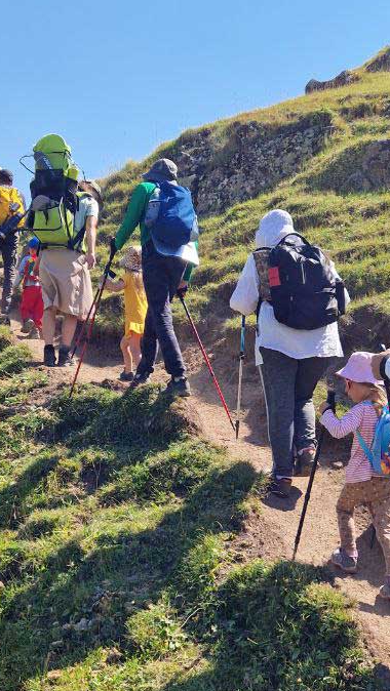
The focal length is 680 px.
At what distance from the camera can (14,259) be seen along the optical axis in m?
16.5

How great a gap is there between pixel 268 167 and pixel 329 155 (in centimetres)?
223

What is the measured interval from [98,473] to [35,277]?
16.9 feet

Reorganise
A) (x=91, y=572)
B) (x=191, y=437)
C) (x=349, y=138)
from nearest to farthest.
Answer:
1. (x=91, y=572)
2. (x=191, y=437)
3. (x=349, y=138)

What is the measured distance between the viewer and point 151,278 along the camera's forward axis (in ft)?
29.2

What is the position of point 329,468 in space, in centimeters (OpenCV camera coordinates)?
(171, 157, 855)

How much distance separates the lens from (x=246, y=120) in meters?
25.1

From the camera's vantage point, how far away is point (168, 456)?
27.7 feet

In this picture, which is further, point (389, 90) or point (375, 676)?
point (389, 90)

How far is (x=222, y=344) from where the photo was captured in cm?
1254

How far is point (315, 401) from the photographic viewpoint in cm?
986

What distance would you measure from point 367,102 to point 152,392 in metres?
18.0

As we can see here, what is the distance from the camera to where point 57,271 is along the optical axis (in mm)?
10002

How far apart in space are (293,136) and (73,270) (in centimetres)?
1519

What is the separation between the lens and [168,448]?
8704 millimetres

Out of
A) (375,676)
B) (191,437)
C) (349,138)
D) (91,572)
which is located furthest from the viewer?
(349,138)

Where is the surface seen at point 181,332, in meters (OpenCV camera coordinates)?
(-0.28, -0.23, 13.51)

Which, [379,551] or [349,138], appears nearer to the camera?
[379,551]

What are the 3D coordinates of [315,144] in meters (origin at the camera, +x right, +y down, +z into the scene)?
(3.81, -6.33, 22.43)

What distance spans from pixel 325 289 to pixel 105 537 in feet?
11.7

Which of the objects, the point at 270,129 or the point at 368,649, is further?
the point at 270,129

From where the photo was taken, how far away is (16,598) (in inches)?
256

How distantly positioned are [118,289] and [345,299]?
857cm
